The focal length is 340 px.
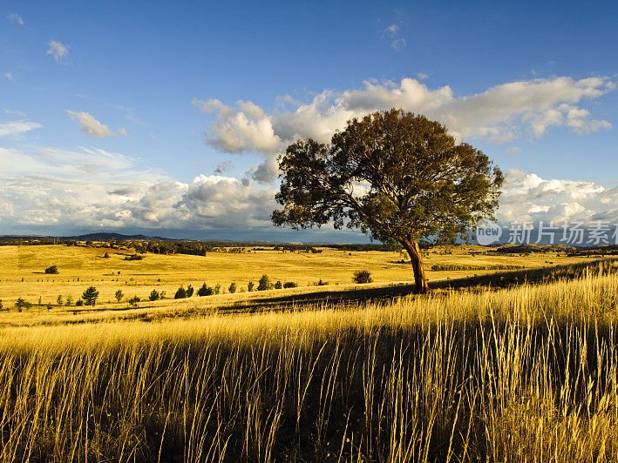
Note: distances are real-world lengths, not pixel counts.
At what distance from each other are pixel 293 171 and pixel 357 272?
41604 millimetres

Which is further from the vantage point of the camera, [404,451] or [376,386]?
[376,386]

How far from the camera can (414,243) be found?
68.6ft

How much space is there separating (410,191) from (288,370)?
1773 cm

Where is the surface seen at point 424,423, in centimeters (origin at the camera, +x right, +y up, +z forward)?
(108, -179, 309)

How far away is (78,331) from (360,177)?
16.8 metres

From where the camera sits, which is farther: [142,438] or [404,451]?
[142,438]

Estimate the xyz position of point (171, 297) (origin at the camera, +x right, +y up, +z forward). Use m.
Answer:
(-22.03, -10.55, 54.85)

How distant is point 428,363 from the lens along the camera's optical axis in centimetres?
356

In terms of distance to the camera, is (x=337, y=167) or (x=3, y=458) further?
(x=337, y=167)

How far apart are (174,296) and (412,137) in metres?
44.9

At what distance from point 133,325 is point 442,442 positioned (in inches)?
500

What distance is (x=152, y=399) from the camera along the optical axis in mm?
4350

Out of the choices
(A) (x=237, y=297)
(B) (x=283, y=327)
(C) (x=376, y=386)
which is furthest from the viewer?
(A) (x=237, y=297)

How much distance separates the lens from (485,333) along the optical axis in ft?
18.7

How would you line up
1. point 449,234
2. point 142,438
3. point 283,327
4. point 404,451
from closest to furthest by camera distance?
point 404,451
point 142,438
point 283,327
point 449,234

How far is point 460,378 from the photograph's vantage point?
13.9 ft

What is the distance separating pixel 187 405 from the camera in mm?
3682

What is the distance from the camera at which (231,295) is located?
40.0 meters

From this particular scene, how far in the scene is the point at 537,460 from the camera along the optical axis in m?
2.33

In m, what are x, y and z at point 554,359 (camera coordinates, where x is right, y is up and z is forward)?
(3.20, -1.67, 4.25)

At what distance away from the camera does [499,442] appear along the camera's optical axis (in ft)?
8.41

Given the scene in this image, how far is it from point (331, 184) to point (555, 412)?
19.7 metres
